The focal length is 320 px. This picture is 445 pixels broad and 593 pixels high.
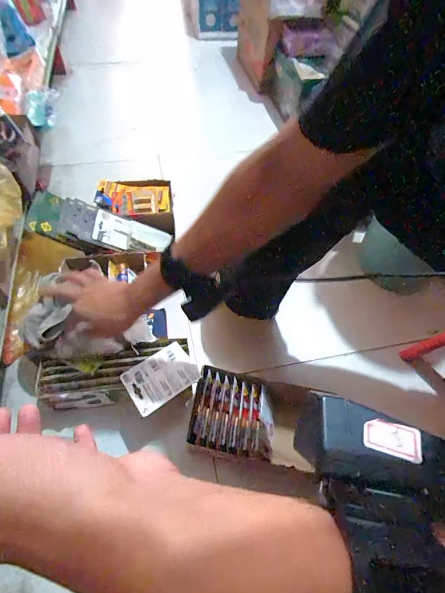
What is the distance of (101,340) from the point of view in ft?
1.910

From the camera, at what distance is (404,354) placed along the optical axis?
0.703 meters

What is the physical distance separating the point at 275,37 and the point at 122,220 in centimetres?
102.7

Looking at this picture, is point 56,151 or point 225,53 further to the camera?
point 225,53

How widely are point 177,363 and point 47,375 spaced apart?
0.747 feet

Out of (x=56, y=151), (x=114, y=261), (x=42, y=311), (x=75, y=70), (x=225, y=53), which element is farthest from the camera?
(x=225, y=53)

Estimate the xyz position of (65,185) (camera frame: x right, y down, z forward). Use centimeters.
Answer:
(-51.8, -36.6, 105.3)

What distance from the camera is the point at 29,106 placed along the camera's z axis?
790 millimetres

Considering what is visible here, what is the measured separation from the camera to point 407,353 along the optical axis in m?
0.700

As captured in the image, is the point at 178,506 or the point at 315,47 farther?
the point at 315,47

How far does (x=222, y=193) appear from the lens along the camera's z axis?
13.74 inches

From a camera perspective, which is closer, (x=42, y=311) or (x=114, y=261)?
(x=42, y=311)

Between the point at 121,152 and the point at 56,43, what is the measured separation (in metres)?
0.646

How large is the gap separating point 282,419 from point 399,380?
28.0 cm

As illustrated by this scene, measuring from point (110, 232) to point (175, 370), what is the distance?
36.5cm

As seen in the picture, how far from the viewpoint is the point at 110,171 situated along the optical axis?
110.8cm

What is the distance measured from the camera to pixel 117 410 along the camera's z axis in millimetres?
621

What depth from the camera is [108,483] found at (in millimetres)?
121

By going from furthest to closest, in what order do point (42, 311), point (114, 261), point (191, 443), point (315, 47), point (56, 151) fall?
point (315, 47) > point (56, 151) > point (114, 261) > point (42, 311) > point (191, 443)

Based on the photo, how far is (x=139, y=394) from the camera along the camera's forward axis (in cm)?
53.3

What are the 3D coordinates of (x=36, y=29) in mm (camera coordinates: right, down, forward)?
(-681, -979, 1173)

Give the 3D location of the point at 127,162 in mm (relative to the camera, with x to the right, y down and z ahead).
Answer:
(-342, -484, 1152)

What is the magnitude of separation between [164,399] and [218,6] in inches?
72.36
